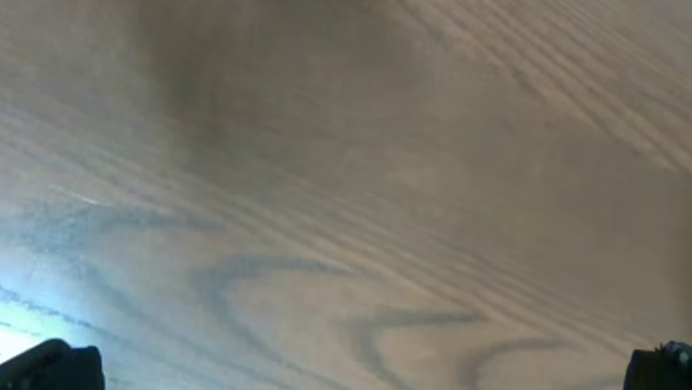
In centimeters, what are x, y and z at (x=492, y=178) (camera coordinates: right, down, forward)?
(11.4, -1.3, 43.8)

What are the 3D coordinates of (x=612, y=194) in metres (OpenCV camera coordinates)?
(0.230, -0.001, 0.482)

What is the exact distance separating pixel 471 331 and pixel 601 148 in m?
0.195

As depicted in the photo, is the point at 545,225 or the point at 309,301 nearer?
the point at 309,301

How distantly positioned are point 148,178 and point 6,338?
0.115m

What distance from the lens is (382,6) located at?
15.90 inches

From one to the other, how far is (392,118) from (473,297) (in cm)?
14.9

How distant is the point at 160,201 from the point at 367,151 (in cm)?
14.1

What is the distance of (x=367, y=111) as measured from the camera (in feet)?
1.314

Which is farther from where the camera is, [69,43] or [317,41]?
[317,41]

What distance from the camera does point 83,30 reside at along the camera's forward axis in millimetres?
335

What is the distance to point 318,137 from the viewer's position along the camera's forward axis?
38.8 cm

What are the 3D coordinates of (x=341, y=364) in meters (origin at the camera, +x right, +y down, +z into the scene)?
(-0.002, 0.116, 0.395)

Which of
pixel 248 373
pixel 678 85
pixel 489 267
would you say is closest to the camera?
pixel 248 373

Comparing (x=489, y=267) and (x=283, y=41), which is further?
(x=489, y=267)

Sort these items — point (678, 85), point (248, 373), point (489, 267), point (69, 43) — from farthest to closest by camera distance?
point (678, 85) → point (489, 267) → point (248, 373) → point (69, 43)

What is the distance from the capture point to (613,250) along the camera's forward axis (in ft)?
1.584

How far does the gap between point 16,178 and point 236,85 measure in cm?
13.6

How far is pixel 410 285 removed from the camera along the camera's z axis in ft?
1.353

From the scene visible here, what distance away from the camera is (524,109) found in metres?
0.448

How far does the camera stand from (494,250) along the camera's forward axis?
0.439 m

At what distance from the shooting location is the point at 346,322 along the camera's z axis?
1.297 feet

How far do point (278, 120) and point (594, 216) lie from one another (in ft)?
0.922
